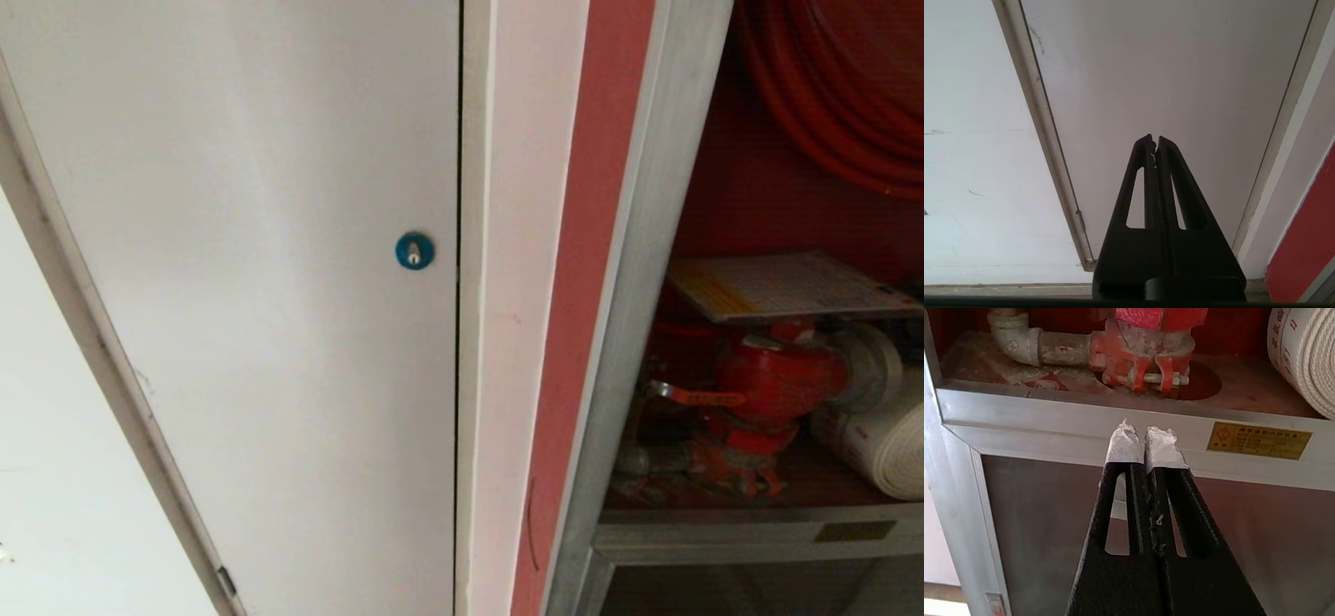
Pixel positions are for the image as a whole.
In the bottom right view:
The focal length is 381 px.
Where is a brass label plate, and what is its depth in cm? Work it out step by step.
Location: (1258, 441)
Edge pixels: (1211, 435), (1306, 446)
Apparent size = √((1306 − 1211)² + (446 − 435)²) = 96 px
True size ≈ 9.3 cm
Distance = focal length × true size / apparent size = 381 × 9.3 / 96 = 36.9 cm
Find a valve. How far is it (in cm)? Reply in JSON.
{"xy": [1161, 311], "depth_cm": 33.7}
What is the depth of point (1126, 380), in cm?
38.9
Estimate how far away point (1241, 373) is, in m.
0.436
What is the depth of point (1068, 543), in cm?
49.9
